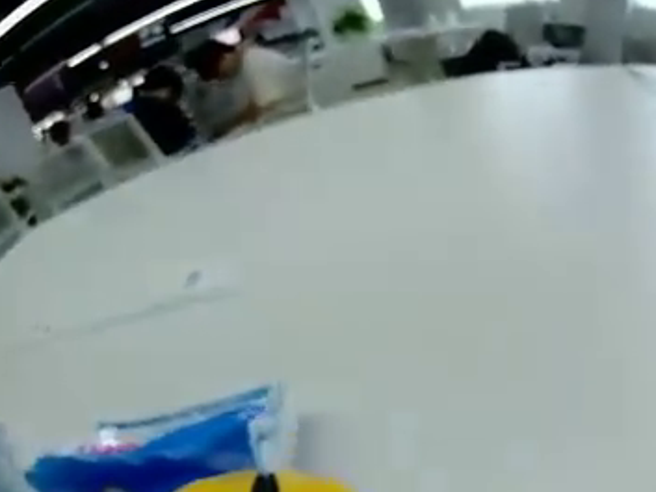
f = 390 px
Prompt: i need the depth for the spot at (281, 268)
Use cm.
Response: It's 31.5 centimetres away.

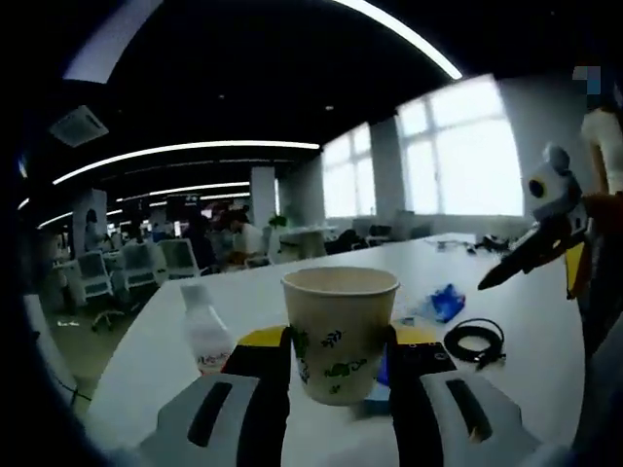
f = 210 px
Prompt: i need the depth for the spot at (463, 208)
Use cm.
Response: It's 217.0 centimetres away.

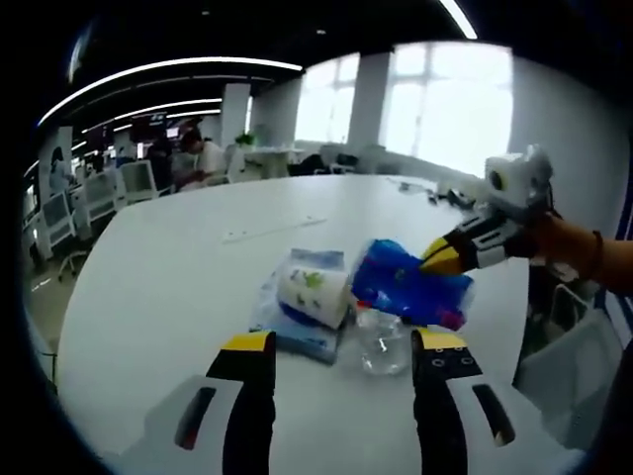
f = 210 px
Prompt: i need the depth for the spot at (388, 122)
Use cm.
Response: It's 254.5 centimetres away.

